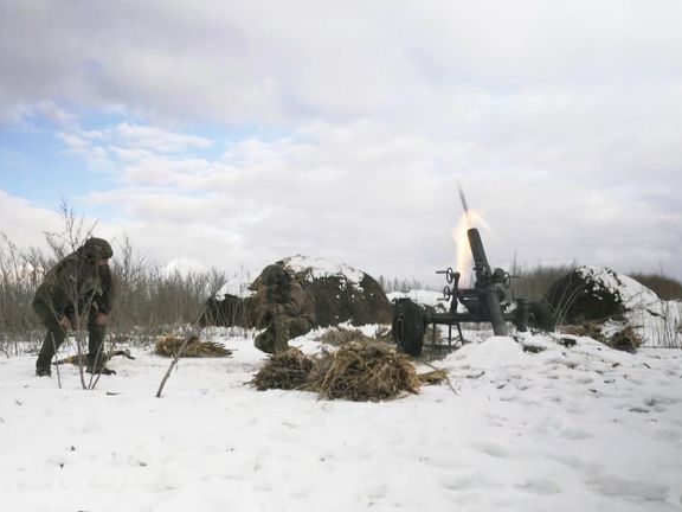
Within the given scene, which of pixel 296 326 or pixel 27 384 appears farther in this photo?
pixel 296 326

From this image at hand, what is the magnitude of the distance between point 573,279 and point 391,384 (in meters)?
9.71

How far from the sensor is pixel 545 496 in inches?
103

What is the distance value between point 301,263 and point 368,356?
8.64 metres

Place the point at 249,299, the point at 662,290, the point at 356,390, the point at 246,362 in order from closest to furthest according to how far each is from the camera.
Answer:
the point at 356,390 < the point at 246,362 < the point at 249,299 < the point at 662,290

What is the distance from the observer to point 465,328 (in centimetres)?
1341

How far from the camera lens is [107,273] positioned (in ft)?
21.8

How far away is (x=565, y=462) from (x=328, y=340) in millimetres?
7693

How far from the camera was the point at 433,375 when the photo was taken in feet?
18.6

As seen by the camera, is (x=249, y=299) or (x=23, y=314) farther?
(x=249, y=299)

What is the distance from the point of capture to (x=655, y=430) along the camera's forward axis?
11.7 ft

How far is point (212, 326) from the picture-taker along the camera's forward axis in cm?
1338

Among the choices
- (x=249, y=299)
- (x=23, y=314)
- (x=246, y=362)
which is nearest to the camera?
(x=246, y=362)

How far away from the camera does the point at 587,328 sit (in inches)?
377

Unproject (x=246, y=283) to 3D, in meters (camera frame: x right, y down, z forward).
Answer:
(-2.30, 0.68, 13.86)

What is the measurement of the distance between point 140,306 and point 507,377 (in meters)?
10.2

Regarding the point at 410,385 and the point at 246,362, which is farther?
the point at 246,362

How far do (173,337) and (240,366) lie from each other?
2008 mm

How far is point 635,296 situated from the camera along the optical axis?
497 inches

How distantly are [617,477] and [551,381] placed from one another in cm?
280

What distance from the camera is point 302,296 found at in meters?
7.53

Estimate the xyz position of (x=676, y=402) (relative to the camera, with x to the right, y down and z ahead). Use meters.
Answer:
(2.64, 1.15, 4.34)

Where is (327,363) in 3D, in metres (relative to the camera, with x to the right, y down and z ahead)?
(-0.13, 1.07, 5.59)
